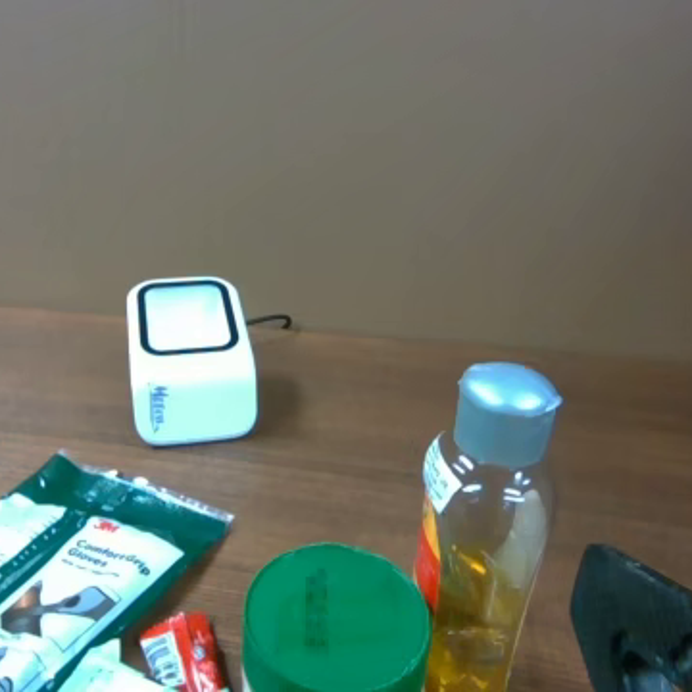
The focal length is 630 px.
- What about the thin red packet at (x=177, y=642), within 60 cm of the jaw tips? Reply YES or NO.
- YES
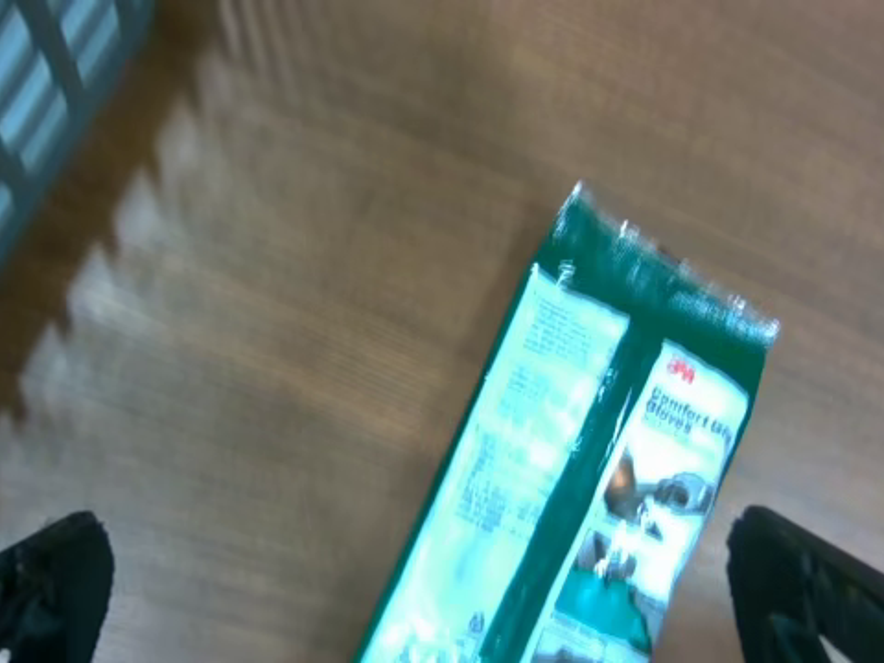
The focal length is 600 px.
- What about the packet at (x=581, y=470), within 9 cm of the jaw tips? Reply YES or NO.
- NO
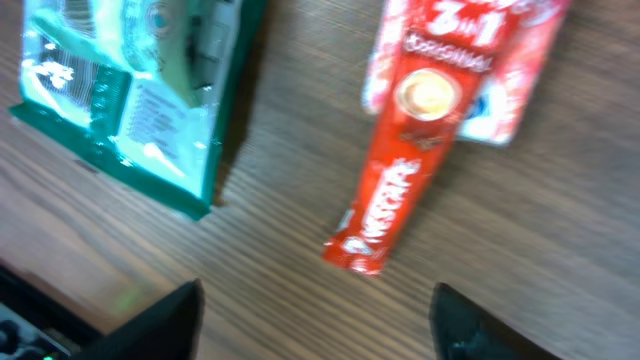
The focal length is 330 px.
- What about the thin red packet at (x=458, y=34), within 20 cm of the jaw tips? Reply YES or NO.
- YES
